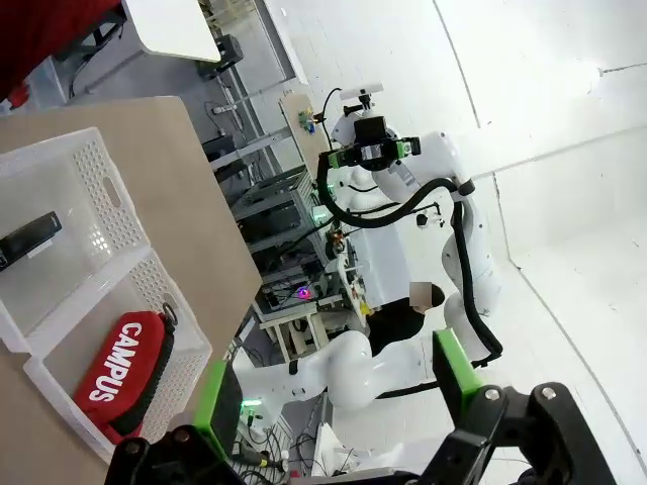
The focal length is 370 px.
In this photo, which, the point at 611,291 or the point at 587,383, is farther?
the point at 611,291

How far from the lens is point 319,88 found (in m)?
3.709

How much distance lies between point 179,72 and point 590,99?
433.3cm

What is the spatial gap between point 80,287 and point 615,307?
379.2 centimetres

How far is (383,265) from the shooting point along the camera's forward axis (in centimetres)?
298.3

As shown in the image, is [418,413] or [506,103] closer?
[418,413]

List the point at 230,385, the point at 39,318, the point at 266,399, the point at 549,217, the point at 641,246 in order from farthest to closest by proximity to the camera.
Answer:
the point at 549,217 → the point at 641,246 → the point at 266,399 → the point at 39,318 → the point at 230,385

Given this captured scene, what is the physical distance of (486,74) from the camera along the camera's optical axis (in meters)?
3.349

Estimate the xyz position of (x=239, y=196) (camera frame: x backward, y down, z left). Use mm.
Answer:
(-3229, -472, 775)

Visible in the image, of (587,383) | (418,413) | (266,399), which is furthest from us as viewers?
(418,413)

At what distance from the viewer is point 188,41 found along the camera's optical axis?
3.382 feet

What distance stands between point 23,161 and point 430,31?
12.839 ft

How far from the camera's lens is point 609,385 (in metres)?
2.051

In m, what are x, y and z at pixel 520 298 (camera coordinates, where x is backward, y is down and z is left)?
(-3.468, 0.521, -2.047)

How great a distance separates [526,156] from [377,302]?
2.439 meters

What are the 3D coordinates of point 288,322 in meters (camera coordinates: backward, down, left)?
(-3.066, 0.627, 0.309)

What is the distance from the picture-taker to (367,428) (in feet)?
9.363

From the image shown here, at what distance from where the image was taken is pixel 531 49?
310.6 centimetres

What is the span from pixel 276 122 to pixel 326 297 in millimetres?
2166

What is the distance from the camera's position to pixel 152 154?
71.7cm

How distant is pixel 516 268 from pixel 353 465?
3582 millimetres

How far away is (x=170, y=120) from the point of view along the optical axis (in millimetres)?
819

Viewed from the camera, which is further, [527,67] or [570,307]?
[527,67]
